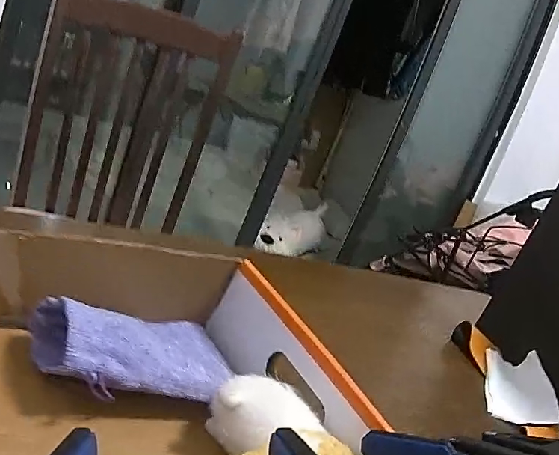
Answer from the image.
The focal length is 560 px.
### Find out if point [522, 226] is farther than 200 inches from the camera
nope

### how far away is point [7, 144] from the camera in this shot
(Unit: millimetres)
approx. 1787 millimetres

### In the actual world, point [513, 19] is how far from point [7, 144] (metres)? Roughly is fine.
approx. 2.35 metres

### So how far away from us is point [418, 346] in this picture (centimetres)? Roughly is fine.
approx. 60 centimetres

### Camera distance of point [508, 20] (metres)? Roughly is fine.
approx. 2.47 metres

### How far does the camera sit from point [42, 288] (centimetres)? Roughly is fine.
approx. 35 centimetres

